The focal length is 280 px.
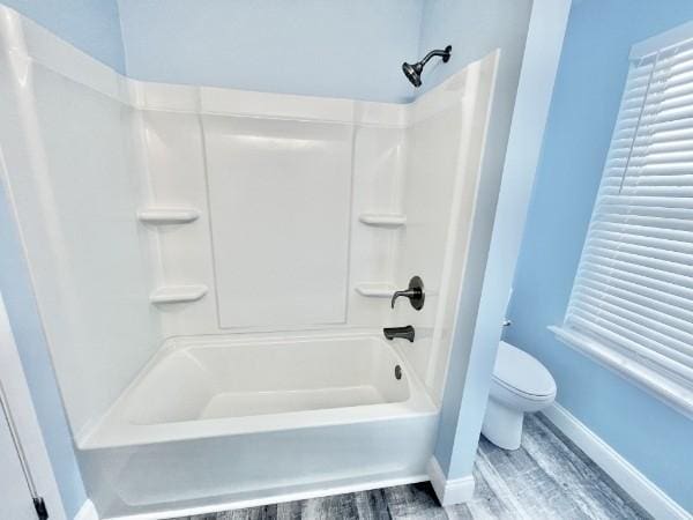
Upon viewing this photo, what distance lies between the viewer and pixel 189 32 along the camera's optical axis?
1326 millimetres

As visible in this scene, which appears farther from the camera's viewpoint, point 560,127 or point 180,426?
point 560,127

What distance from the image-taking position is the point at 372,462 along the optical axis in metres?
1.17

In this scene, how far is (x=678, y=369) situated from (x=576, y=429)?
0.61 m

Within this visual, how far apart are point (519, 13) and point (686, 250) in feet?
3.85

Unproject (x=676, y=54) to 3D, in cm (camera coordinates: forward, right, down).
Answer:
(117, 139, -87)

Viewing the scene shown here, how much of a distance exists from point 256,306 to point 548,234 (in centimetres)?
185

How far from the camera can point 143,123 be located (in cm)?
133

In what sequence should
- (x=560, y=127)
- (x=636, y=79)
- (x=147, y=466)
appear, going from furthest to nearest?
1. (x=560, y=127)
2. (x=636, y=79)
3. (x=147, y=466)

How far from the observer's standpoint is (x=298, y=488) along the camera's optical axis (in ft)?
3.80

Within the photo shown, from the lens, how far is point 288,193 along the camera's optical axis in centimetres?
153

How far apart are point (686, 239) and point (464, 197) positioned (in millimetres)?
981

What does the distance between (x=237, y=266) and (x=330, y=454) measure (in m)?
1.04

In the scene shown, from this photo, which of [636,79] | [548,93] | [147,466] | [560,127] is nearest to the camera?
[548,93]

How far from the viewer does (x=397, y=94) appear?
1.56m

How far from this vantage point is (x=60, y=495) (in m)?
0.90

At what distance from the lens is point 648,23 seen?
4.08 feet

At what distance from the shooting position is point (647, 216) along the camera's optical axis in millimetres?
1271

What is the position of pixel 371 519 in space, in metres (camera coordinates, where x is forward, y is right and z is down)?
(1.10, 0.10, 1.02)

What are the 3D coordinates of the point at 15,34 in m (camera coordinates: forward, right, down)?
(0.73, -0.87, -0.60)

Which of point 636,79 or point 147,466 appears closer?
point 147,466

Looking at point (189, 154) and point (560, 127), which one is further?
point (560, 127)

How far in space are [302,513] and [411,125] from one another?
1859mm
